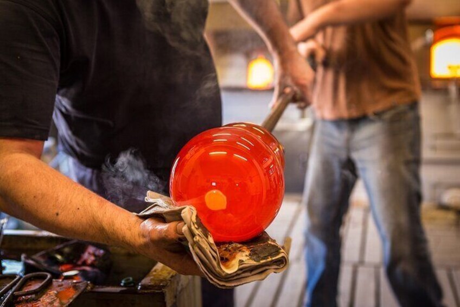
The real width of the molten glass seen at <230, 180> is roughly twenty centimetres.
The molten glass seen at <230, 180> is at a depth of one hundred thirty centimetres.
